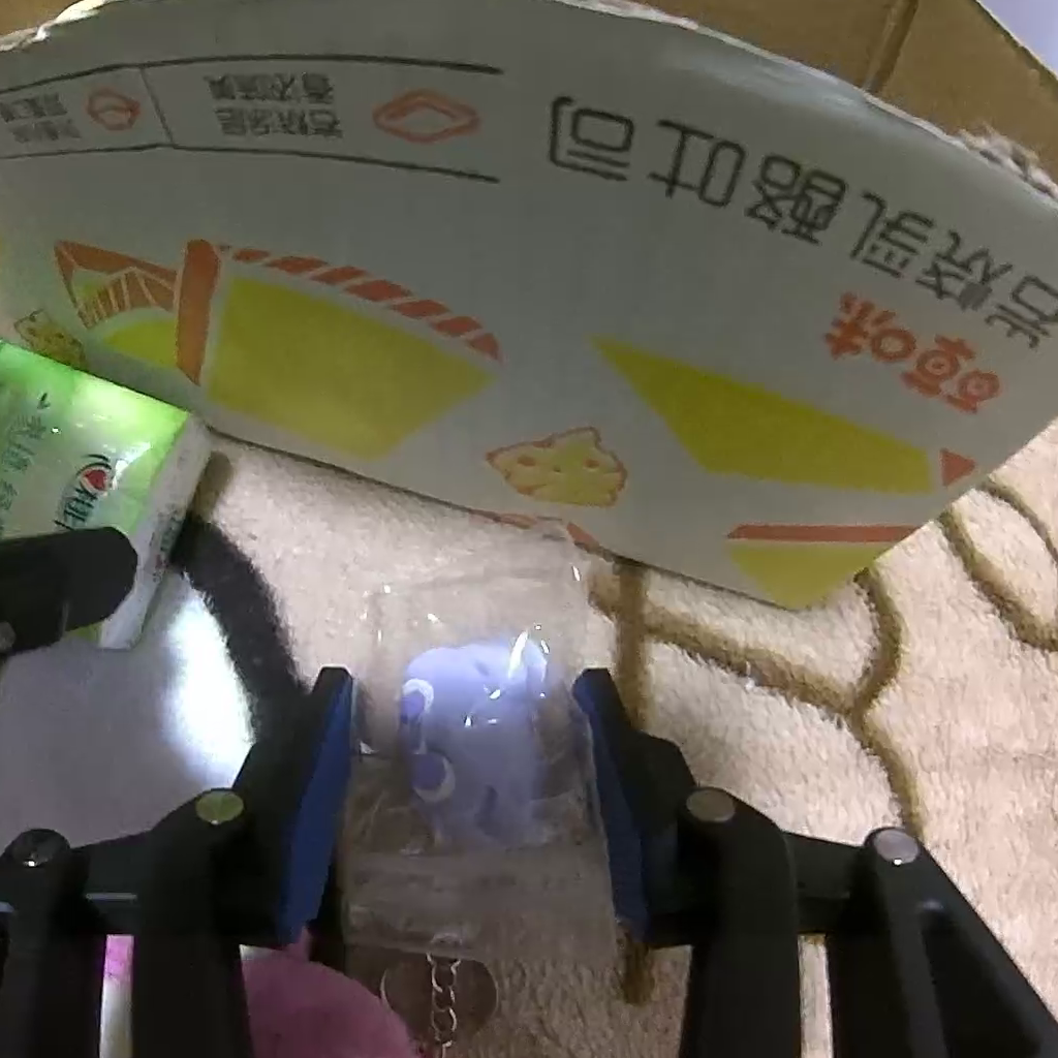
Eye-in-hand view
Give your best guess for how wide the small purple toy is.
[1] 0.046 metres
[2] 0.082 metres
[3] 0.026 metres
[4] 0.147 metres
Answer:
[3]
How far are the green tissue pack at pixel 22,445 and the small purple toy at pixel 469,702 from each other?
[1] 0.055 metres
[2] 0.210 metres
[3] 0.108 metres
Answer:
[3]
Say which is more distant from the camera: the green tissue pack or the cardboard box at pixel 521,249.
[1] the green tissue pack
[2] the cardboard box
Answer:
[1]
